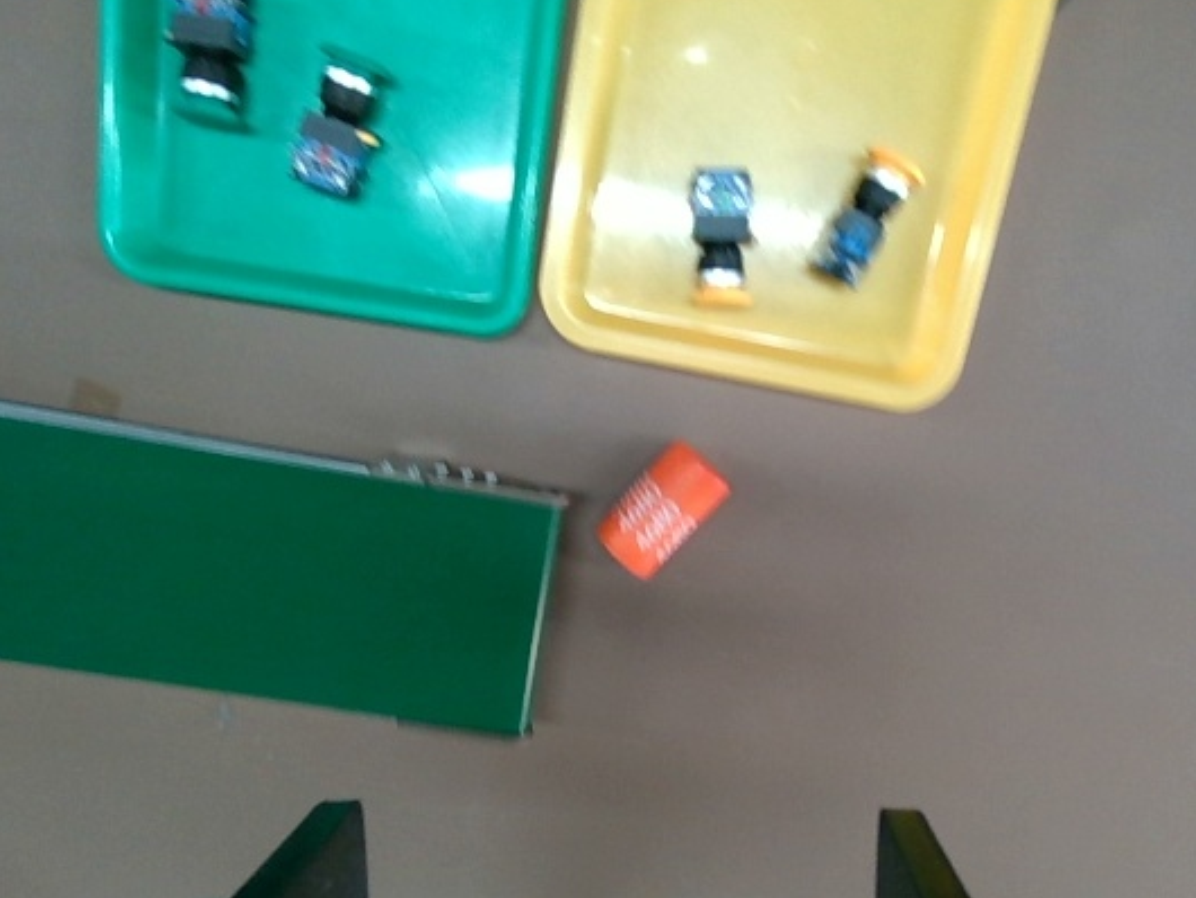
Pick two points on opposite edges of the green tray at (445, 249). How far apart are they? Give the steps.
Physical span ≈ 25.7 cm
Edges: (100, 145), (546, 151)
Apparent span = sqrt((546 - 100)^2 + (151 - 145)^2) = 446 px
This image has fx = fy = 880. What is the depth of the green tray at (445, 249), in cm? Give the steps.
Depth = focal length * physical span / apparent span = 880 * 25.7 / 446 = 50.7 cm
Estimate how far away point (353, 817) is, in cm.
14.4
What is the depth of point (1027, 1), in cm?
50.7
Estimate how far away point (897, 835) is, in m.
0.14
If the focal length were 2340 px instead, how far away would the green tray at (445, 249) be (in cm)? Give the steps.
Depth = focal length * physical span / apparent span = 2340 * 25.7 / 446 = 134.8 cm
